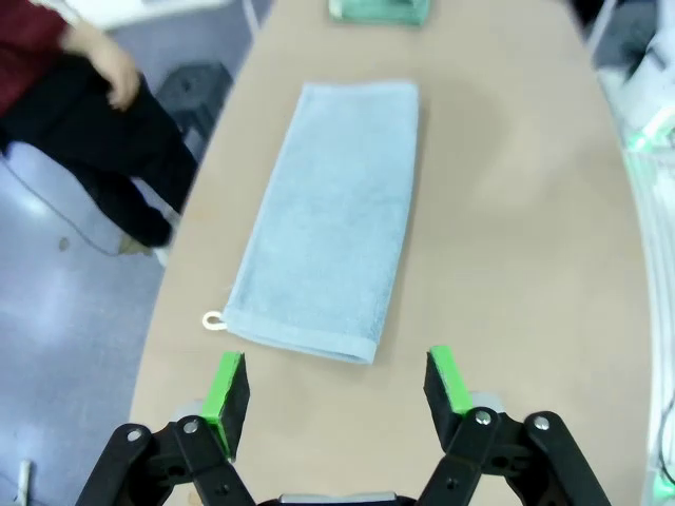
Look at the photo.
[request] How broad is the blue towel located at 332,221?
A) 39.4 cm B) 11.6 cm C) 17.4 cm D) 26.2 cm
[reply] C
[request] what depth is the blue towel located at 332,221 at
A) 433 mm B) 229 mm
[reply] A
